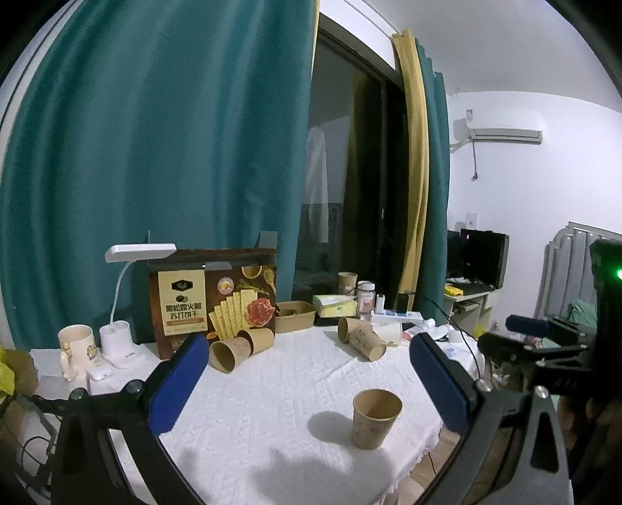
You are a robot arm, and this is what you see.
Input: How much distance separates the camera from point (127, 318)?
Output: 50.9cm
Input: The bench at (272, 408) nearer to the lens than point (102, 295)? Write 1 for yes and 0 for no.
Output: 1
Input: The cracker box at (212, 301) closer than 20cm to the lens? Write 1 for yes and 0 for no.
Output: 0
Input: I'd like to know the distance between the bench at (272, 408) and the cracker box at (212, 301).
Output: 28.8cm
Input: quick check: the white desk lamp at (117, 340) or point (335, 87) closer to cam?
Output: the white desk lamp at (117, 340)
